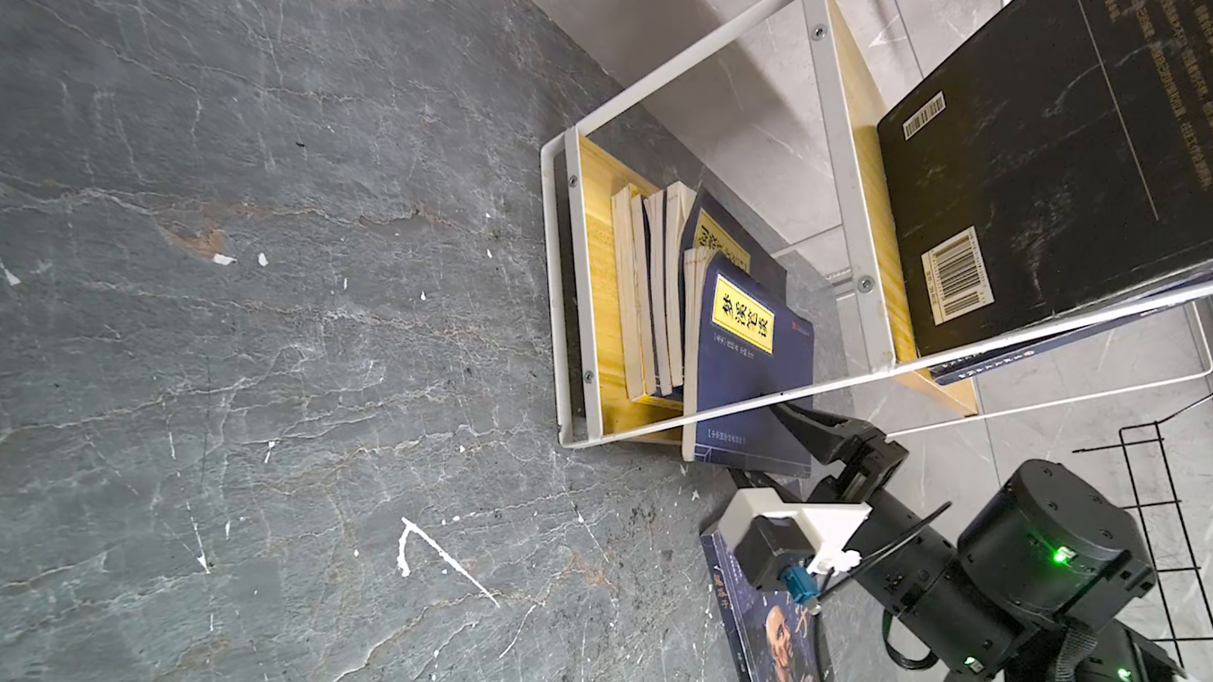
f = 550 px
- Counting sideways only, which of the barcode at pixel (952, 264) or the yellow title label at pixel (740, 312) sits farther from the left side of the frame?
= the barcode
- Which side of the yellow title label at pixel (740, 312) needs a block so the barcode at pixel (952, 264) can't slide sideways into it, left or right, from the camera's view?
= right
